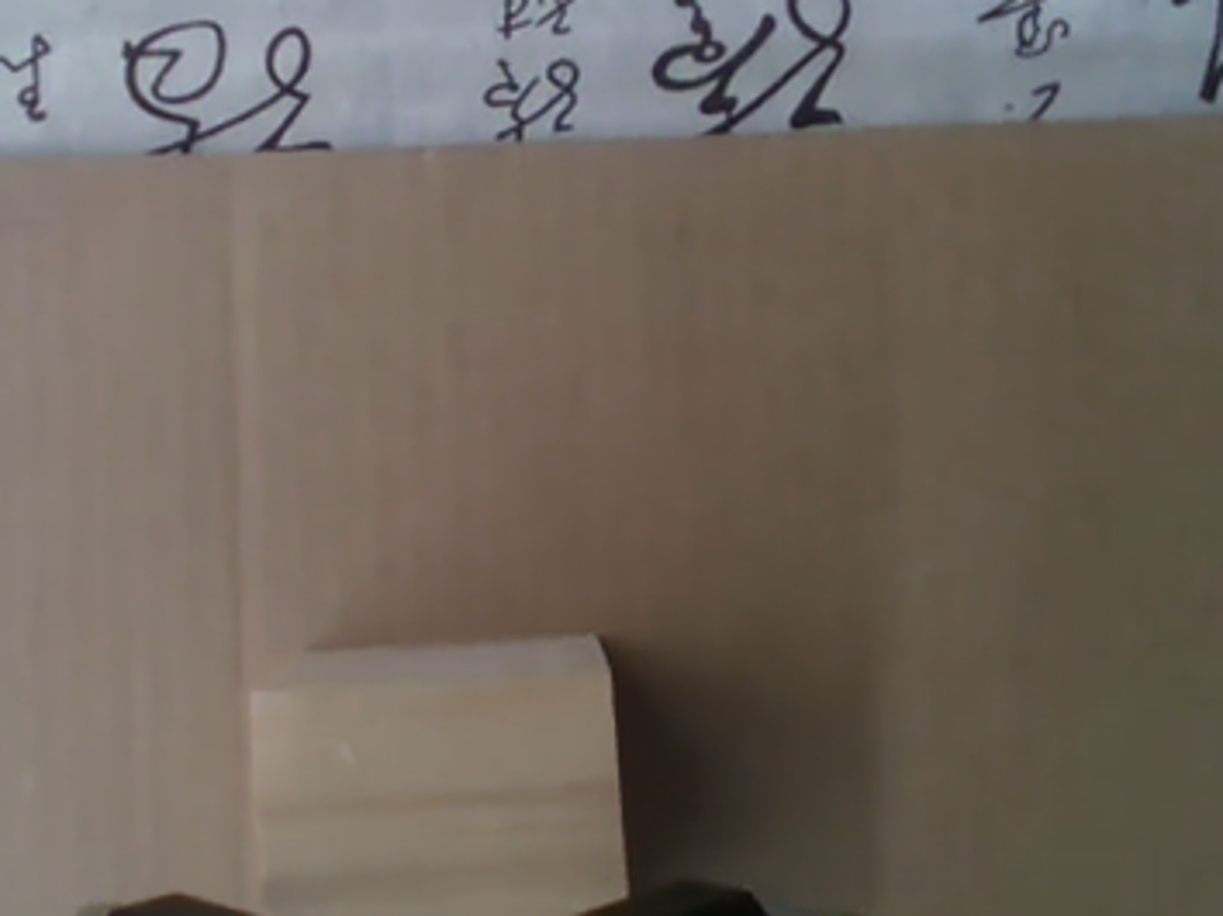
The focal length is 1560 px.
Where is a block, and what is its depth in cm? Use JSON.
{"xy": [430, 751], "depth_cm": 25.4}
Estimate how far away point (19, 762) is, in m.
0.318
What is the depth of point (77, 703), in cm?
31.8
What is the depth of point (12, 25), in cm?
32.5
